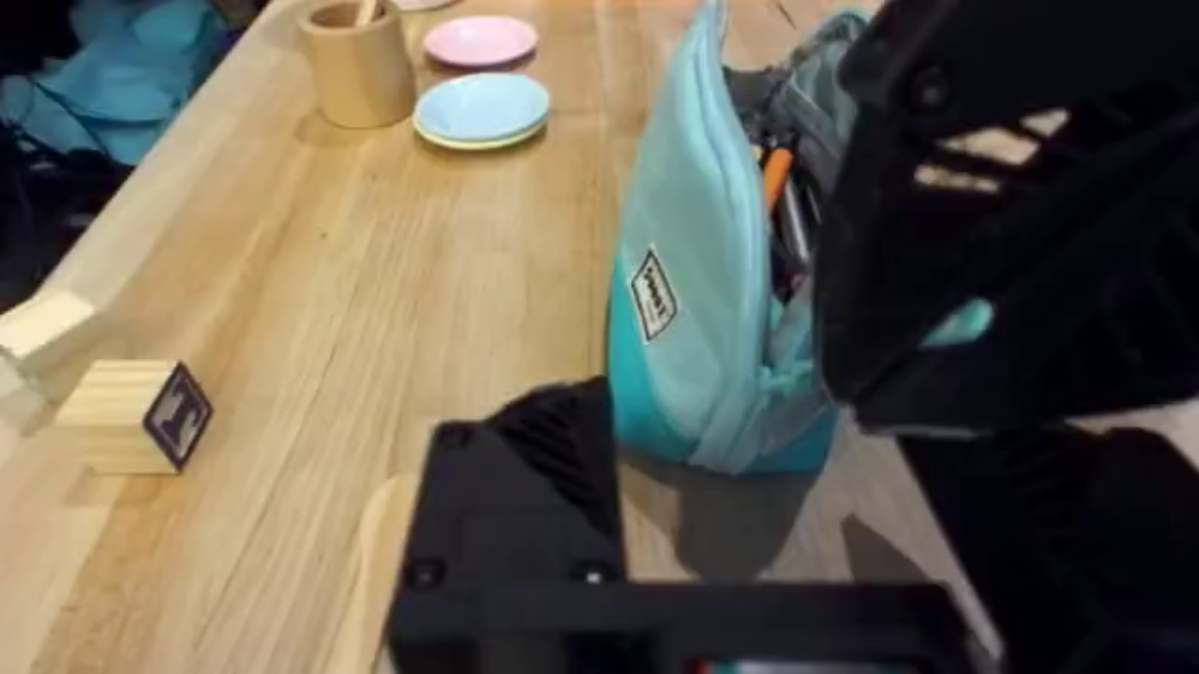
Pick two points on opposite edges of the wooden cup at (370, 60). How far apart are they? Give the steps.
Physical size ~ 5.3 cm
Edge pixels: (313, 74), (404, 52)
Size in the image = sqrt((404 - 313)**2 + (74 - 52)**2) = 94 px
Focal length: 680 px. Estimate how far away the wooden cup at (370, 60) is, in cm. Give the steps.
Depth = focal length * physical size / size in the image = 680 * 5.3 / 94 = 38.3 cm
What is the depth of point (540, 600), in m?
0.088
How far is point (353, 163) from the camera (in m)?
0.386
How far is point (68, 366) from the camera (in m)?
0.256
